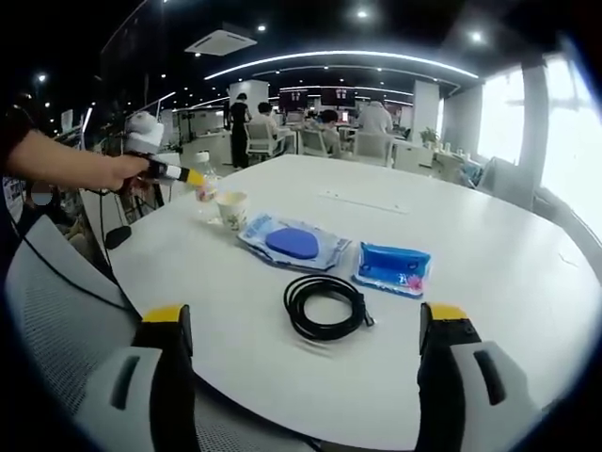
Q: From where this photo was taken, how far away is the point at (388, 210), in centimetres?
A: 55.5 cm.
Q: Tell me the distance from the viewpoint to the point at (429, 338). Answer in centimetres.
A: 6.7 cm.
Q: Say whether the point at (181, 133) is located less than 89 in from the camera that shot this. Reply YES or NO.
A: NO.
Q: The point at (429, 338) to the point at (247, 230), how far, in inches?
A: 15.1 in.
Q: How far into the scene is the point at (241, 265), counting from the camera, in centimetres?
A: 34.5 cm.
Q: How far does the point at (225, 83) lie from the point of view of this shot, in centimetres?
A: 462.1 cm.
